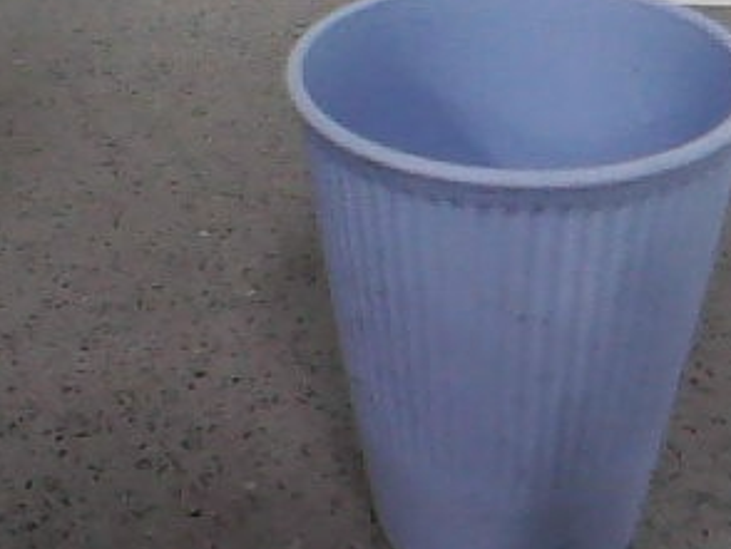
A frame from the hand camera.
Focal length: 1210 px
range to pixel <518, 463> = 8.9 inches
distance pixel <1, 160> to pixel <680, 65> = 10.1 inches
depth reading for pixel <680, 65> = 9.0 inches
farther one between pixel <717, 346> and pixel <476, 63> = pixel <717, 346>
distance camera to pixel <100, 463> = 11.4 inches
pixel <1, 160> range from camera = 16.1 inches
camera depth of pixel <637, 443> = 9.2 inches
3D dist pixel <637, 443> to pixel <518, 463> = 1.0 inches
